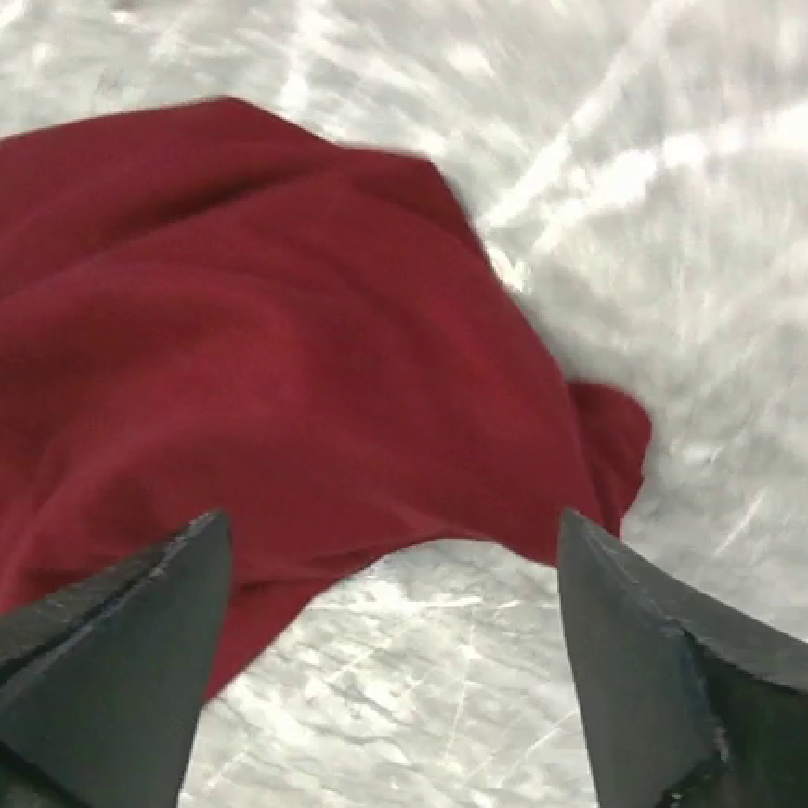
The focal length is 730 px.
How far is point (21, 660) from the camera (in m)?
0.08
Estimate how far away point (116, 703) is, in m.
0.09
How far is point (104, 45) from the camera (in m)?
0.33
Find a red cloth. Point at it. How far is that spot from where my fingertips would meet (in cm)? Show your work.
Where the fingertips would meet: at (389, 531), depth ≈ 14.9 cm
Red cloth: at (93, 333), depth ≈ 29.9 cm
Ahead = object depth − fingertip depth = 29.9 − 14.9 = 15.0 cm
Right of the fingertips ≈ -12.7 cm
Down from the fingertips ≈ -6.2 cm
Straight-line distance = √(ahead² + right² + down²) = √(15.0² + (-12.7)² + (-6.2)²) = 20.6 cm
